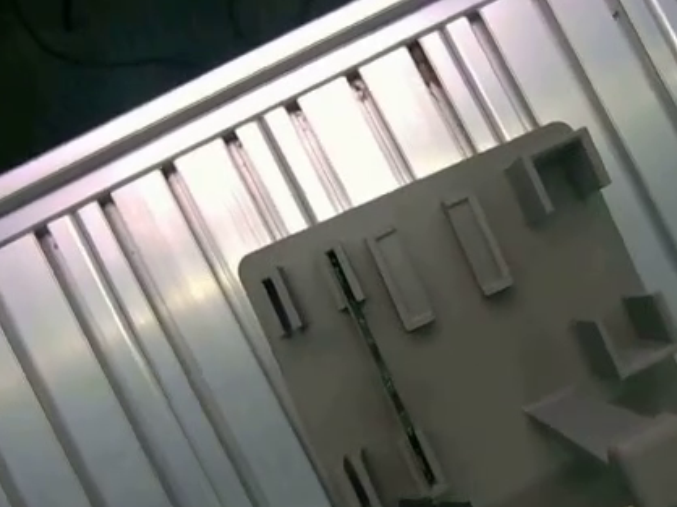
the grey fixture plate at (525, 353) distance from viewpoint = 351 millimeters
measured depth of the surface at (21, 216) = 379 millimeters
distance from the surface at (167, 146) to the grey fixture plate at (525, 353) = 235 millimeters
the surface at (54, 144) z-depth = 1244 millimeters
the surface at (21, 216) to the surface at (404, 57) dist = 237 millimeters
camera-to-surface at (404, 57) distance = 377 millimeters
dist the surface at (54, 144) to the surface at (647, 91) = 1131 millimeters
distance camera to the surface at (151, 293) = 377 millimeters
